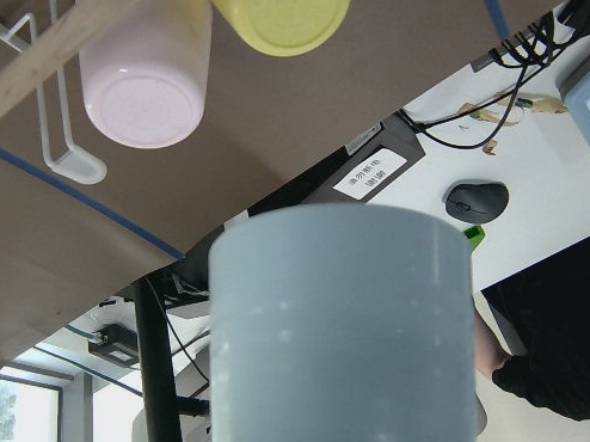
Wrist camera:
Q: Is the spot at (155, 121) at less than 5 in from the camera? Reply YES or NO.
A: NO
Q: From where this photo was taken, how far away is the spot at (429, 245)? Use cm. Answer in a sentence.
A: Looking through the camera, the spot at (429, 245) is about 11.3 cm away.
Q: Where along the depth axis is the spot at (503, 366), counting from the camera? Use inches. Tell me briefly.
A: The spot at (503, 366) is at a depth of 53.2 in.
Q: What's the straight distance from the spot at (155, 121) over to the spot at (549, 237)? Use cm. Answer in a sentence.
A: The vector from the spot at (155, 121) to the spot at (549, 237) has a length of 93.1 cm.
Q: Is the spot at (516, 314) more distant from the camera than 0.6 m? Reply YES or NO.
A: YES
